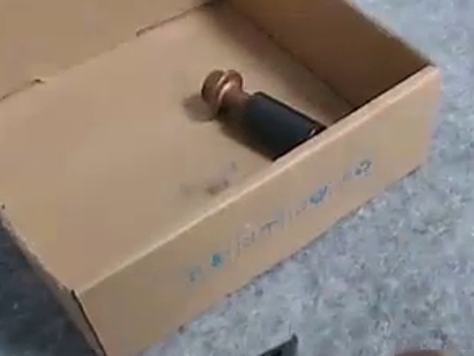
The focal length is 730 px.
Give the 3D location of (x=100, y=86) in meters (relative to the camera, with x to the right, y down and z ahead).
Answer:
(-0.059, -0.039, 0.336)

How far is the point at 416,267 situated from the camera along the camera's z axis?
10.26 inches

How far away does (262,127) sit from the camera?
0.29m

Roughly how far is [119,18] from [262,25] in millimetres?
64

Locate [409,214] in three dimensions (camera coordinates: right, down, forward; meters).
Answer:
(0.066, 0.013, 0.276)

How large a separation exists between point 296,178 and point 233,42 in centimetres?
12.3

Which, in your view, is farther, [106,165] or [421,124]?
[106,165]

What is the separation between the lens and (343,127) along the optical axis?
0.24 metres

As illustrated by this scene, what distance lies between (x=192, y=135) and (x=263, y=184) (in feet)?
0.27

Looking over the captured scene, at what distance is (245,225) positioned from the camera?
0.802 feet

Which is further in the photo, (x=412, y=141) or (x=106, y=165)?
(x=106, y=165)

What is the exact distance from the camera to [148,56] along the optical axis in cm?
34.6

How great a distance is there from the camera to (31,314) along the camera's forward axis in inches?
10.52

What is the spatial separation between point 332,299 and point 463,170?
0.262ft

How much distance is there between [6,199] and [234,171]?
0.09 m

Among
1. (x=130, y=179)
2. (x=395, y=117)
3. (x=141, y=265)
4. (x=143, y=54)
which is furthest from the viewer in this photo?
(x=143, y=54)

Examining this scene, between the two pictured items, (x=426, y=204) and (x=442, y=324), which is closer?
(x=442, y=324)

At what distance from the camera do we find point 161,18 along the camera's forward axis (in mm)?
359

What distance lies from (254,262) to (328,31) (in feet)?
0.34

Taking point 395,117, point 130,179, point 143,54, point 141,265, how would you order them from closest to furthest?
1. point 141,265
2. point 395,117
3. point 130,179
4. point 143,54

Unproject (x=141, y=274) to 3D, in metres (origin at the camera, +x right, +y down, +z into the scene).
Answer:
(-0.029, 0.029, 0.228)

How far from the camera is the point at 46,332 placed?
262 mm

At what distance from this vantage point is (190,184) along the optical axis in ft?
0.97
